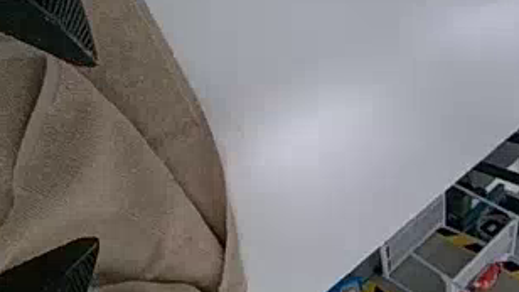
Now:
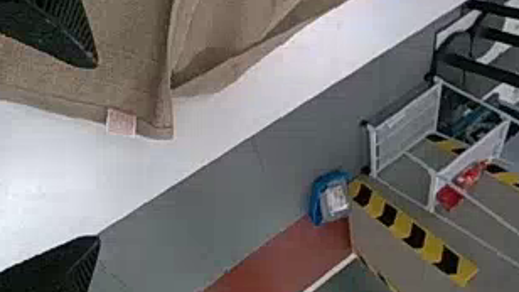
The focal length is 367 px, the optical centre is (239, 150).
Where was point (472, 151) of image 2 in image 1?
[484, 253]
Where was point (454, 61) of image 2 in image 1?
hidden
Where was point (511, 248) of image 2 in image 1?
out of view
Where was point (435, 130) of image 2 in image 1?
[445, 224]
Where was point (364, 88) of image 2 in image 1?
hidden
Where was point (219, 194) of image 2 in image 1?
out of view
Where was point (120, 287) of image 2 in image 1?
out of view
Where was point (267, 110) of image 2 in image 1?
out of view
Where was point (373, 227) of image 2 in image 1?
out of view
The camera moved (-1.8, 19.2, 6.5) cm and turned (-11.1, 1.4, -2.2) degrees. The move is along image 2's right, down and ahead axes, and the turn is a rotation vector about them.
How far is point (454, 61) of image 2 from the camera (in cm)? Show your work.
Same point in image 1: hidden, so can't triangulate
Depth: about 210.6 cm
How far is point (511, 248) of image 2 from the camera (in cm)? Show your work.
Same point in image 1: out of view, so can't triangulate
Depth: about 175.1 cm
